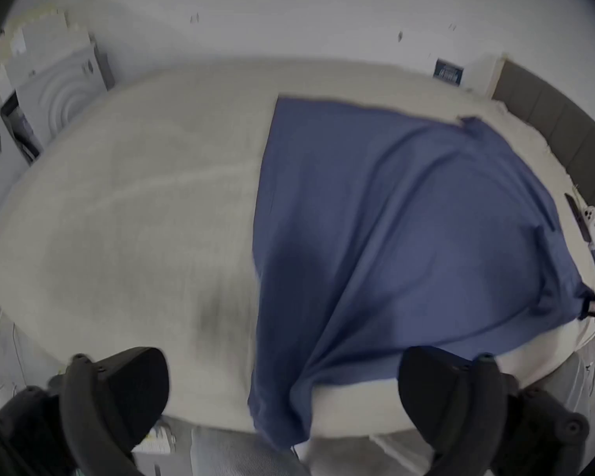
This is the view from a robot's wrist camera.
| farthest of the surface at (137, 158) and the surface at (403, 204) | the surface at (137, 158) |
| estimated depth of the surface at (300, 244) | 212 millimetres |
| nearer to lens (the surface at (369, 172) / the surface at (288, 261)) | the surface at (288, 261) |
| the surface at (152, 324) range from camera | 163 millimetres |
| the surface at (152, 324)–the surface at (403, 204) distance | 299 millimetres |
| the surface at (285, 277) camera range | 192 millimetres |
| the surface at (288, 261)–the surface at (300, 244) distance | 22 millimetres |
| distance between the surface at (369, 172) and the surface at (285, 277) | 184 millimetres |
